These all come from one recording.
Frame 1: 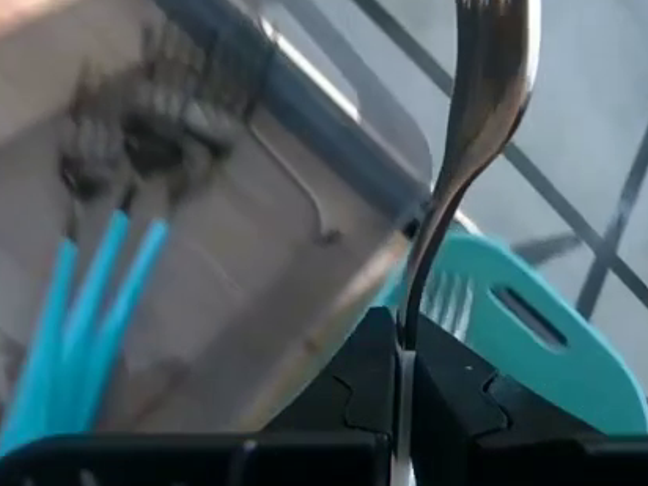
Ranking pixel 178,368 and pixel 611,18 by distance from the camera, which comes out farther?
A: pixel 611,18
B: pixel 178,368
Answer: A
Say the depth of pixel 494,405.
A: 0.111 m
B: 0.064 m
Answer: B
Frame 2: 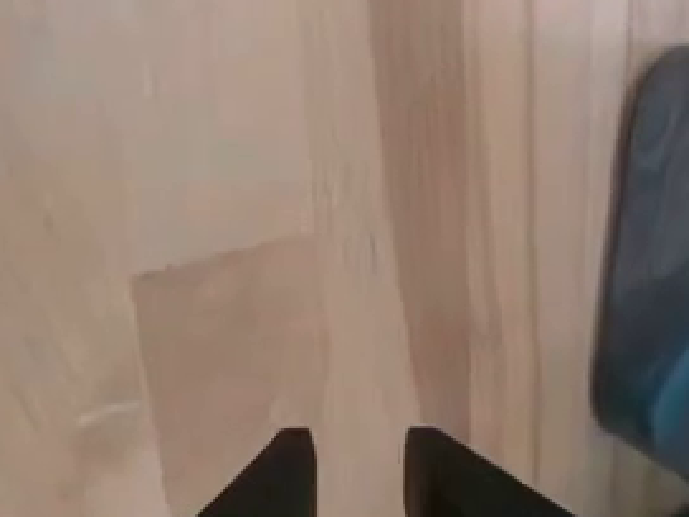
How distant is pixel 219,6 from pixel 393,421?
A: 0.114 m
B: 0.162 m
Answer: A
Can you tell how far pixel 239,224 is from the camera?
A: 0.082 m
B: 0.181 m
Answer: B
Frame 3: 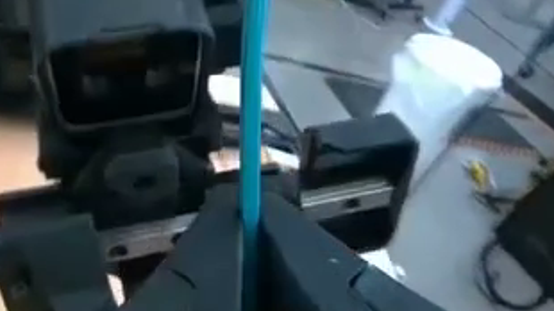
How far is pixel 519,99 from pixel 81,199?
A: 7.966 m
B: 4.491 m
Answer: B
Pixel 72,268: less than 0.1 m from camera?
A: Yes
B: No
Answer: B
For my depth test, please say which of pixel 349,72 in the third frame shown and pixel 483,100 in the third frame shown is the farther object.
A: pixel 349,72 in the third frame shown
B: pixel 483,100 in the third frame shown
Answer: A
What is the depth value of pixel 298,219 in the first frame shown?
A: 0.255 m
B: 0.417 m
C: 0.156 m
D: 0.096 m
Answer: A
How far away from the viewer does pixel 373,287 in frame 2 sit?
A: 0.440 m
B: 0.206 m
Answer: B
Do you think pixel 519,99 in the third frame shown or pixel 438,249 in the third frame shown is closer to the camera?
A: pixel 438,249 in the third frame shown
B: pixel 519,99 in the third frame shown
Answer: A
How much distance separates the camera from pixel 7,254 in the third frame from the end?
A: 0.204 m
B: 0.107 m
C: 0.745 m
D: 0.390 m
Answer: A
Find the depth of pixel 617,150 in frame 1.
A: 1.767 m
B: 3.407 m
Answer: A
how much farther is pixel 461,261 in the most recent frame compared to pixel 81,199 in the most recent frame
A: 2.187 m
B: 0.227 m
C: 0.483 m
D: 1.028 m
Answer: A
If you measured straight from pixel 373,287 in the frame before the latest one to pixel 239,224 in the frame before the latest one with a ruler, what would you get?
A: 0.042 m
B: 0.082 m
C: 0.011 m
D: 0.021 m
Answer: A
